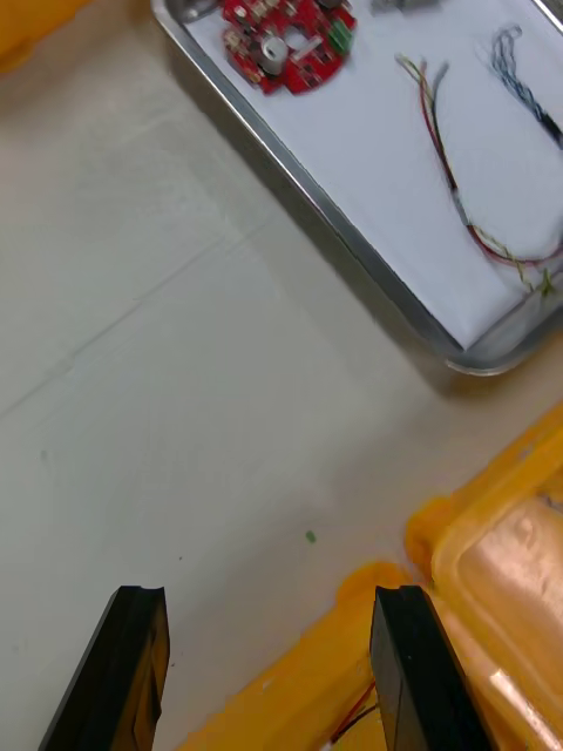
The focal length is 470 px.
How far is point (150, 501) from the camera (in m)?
0.299
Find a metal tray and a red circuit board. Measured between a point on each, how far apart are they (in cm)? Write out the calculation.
Metal tray: pixel (521, 332), depth: about 31.4 cm
Red circuit board: pixel (249, 25), depth: about 31.7 cm
Difference in the image plane: about 28.3 cm
Depth difference = 31.7 - 31.4 = 0.3 cm
Distance = sqrt(difference in the image plane^2 + depth difference^2) = sqrt(28.3^2 + 0.3^2) = 28.3 cm
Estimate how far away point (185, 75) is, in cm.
32.1
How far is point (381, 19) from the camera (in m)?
0.332
